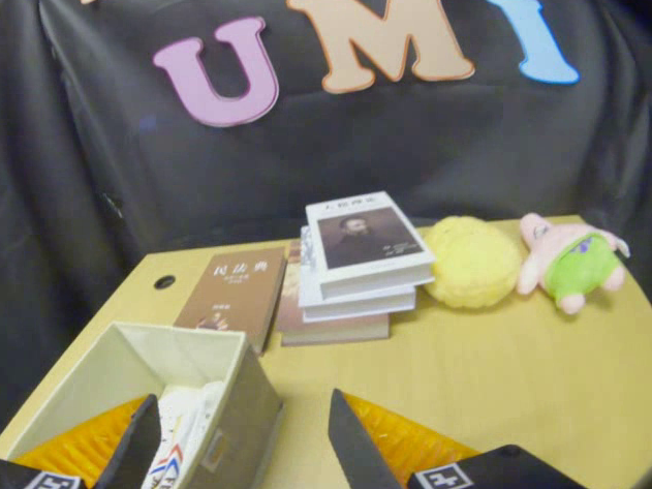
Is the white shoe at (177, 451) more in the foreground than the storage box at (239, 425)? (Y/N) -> N
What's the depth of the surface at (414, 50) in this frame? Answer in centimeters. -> around 61.6 centimeters
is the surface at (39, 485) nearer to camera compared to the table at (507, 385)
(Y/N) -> Y
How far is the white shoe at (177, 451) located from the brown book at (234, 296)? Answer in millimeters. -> around 319 millimeters
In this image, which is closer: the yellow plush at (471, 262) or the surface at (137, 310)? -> the yellow plush at (471, 262)
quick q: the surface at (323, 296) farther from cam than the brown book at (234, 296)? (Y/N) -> N
